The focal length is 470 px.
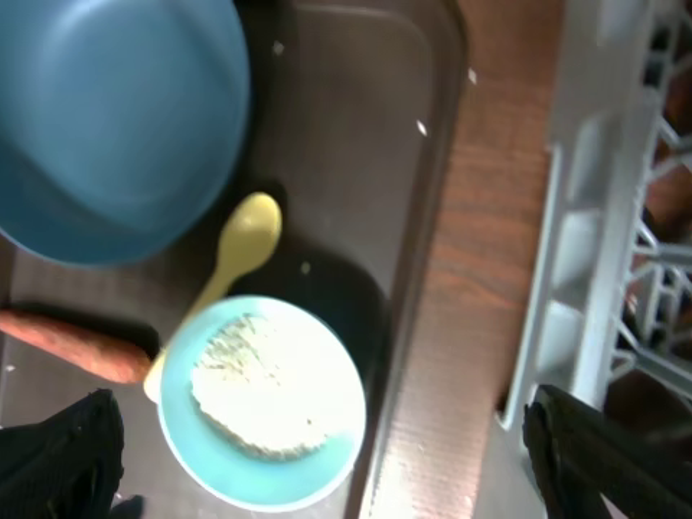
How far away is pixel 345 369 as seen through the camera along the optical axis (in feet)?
0.815

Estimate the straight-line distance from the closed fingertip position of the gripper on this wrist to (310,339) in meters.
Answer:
0.176

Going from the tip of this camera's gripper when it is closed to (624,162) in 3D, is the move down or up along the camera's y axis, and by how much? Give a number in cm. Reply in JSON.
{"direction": "up", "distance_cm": 6.9}

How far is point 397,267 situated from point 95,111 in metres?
0.229

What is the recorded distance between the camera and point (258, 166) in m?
0.292

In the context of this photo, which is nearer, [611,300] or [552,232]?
[611,300]

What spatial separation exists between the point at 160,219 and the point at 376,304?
0.149 metres

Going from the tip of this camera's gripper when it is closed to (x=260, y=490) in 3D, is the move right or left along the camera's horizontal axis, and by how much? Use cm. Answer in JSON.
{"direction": "left", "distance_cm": 4.4}

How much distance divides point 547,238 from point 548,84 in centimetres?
9.3

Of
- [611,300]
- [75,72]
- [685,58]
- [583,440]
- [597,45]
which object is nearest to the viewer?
[583,440]

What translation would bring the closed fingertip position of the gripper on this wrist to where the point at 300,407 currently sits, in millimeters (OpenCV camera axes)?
(-22, 57, 192)

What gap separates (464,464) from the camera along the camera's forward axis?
0.285 metres

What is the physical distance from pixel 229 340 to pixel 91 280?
0.118m

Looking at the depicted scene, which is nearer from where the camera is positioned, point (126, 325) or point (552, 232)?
point (552, 232)

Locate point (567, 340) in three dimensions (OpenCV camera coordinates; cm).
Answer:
(9.7, 3.6, 21.2)

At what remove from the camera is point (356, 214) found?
0.284 m

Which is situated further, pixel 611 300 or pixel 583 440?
pixel 611 300

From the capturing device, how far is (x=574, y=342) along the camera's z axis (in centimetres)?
21.0

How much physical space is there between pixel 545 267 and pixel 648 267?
6.0cm

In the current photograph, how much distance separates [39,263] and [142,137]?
121 millimetres

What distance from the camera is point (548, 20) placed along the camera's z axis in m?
0.263

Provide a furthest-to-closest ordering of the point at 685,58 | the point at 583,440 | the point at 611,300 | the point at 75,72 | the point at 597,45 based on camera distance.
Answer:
1. the point at 75,72
2. the point at 685,58
3. the point at 597,45
4. the point at 611,300
5. the point at 583,440

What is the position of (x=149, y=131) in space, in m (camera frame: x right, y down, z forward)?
(-0.131, -0.085, 0.302)

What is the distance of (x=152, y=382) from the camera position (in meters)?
0.306

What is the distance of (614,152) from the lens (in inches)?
7.01

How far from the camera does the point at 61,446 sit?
71mm

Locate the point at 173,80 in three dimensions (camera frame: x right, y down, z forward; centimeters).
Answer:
(-11.3, -11.7, 29.7)
